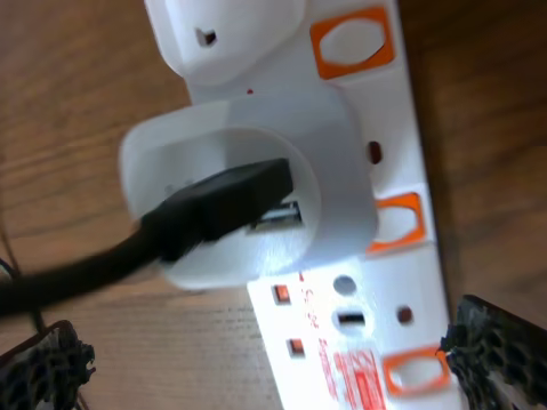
fingertip-to-charger located at 295,126 displacement - Right: 1.0 cm; up: 5.3 cm; forward: 1.0 cm
